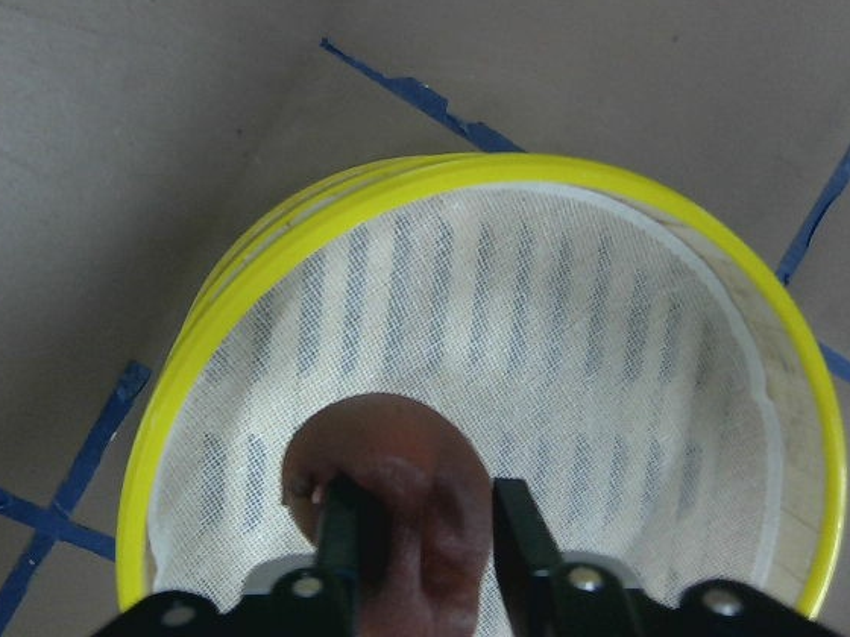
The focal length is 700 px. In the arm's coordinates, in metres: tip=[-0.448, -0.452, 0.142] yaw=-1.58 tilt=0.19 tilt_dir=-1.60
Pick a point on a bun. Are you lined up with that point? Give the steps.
Bun: at (383, 457)
Spot straight below the gripper: (426, 527)
Offset right in the picture ≈ -0.010 m
Offset up in the picture ≈ 0.018 m
Picture right, in the arm's axes = (cos(yaw), sin(yaw)) = (cos(-1.58), sin(-1.58)) = (-0.009, -1.000)
Picture up, in the arm's axes = (-sin(yaw), cos(yaw)) = (1.000, -0.009)
Move = offset right × picture right + offset up × picture up = -0.010 × (-0.009, -1.000) + 0.018 × (1.000, -0.009) = (0.018, 0.010) m
New position = tip + move = (-0.448, -0.452) + (0.018, 0.010) = (-0.430, -0.442) m
Length of the move = √(0.018² + 0.010²) = 0.021 m
Lined up (within 0.02 m)? 0.021 ≥ 0.02, so no
